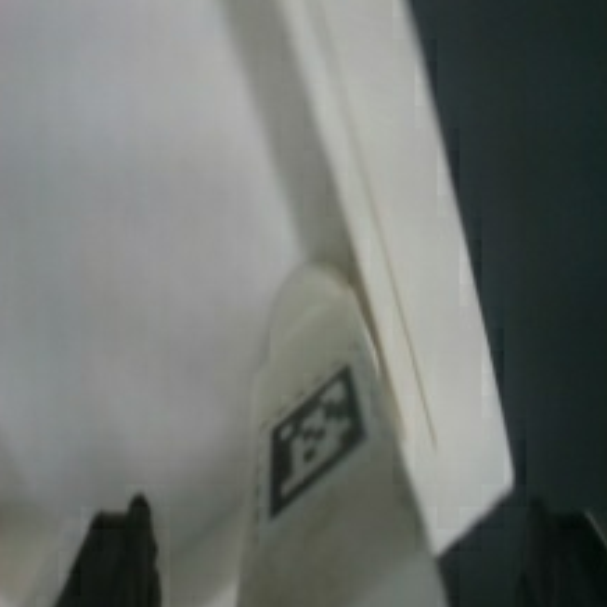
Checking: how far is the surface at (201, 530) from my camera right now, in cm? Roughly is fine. about 16 cm
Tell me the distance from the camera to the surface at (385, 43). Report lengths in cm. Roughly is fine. about 11 cm
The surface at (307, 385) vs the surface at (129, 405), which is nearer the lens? the surface at (307, 385)
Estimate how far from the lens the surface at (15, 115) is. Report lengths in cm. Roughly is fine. about 13 cm
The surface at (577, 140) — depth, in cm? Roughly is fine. about 15 cm
